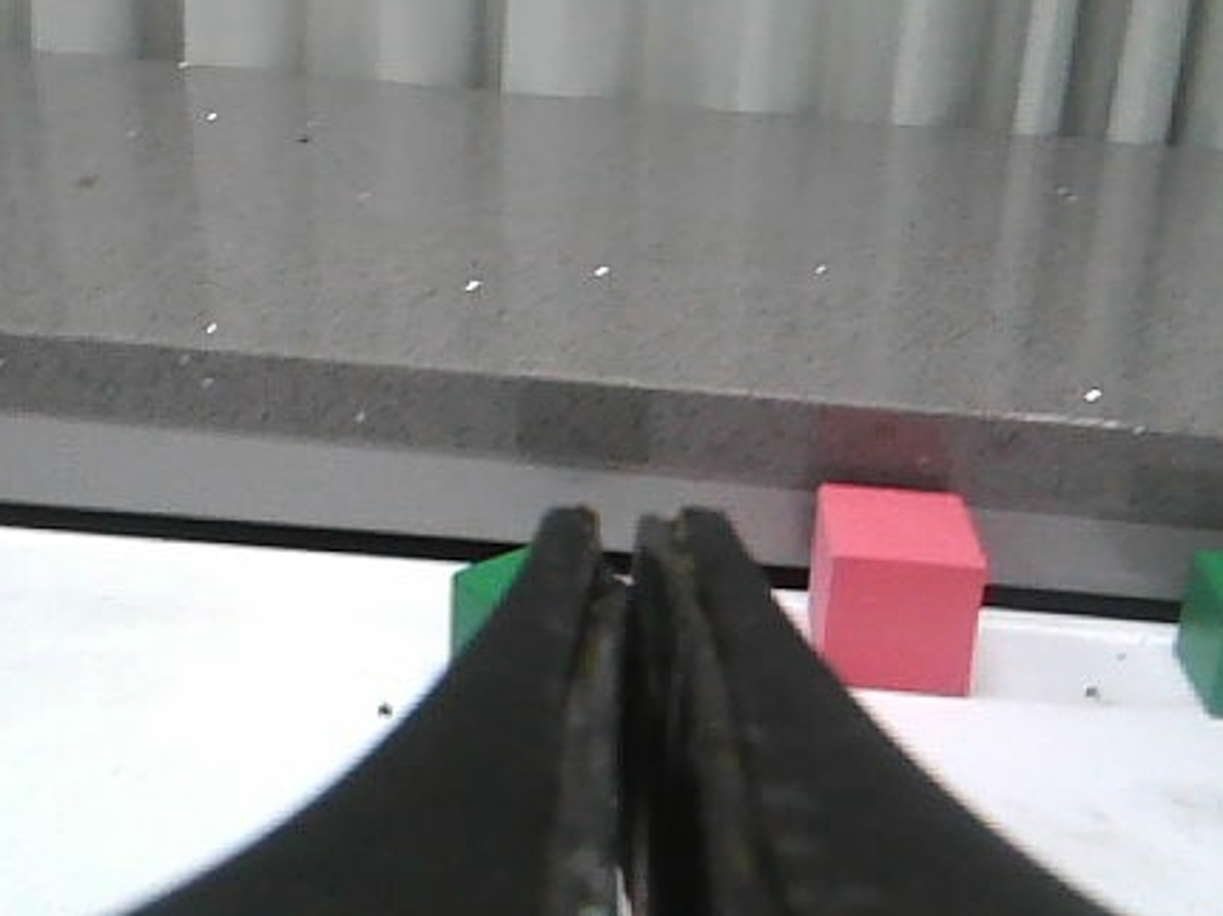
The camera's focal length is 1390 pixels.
[request] If the photo were flipped horizontally, which side would the pink cube @ 897,556 be on, left or right?
[reply] Left
[request] If the camera swivels sideways, in which direction, left or right, is the pink cube @ 897,556 lost before it is ever centred?
[reply] Left
